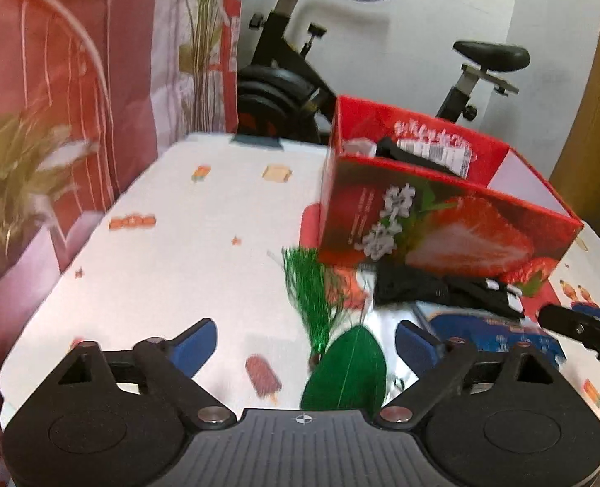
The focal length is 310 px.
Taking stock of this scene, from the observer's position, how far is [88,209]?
0.293m

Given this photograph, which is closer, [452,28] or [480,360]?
[480,360]

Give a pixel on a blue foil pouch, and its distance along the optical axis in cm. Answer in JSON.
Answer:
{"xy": [488, 331], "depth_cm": 21.2}

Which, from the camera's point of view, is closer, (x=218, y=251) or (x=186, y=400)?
(x=186, y=400)

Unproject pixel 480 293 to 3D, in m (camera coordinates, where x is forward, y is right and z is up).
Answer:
(0.261, 0.176, -0.049)

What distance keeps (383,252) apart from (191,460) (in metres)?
0.269

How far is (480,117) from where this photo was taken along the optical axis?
3.239 ft

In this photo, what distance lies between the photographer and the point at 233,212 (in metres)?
0.362

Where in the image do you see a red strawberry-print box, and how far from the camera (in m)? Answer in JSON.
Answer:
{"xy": [443, 228], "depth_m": 0.263}

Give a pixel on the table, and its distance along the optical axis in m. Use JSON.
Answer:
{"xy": [177, 236], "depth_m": 0.318}

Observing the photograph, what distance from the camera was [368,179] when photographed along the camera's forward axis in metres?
0.244

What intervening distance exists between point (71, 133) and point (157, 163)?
19.9cm

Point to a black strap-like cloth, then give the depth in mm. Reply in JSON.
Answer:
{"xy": [443, 292], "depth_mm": 262}

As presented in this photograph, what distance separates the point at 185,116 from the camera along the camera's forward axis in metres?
0.498

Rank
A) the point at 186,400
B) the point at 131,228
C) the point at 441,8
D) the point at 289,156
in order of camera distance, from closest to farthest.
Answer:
the point at 186,400, the point at 131,228, the point at 289,156, the point at 441,8

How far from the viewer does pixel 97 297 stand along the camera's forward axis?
0.799 feet

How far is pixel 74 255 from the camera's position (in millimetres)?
272

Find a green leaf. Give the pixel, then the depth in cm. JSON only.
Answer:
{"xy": [349, 374], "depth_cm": 17.7}

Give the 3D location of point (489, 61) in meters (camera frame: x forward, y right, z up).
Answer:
(0.613, 0.511, 0.500)

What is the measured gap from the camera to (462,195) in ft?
0.782

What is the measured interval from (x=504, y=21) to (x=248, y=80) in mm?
969

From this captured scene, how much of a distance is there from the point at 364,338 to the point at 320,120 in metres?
0.800
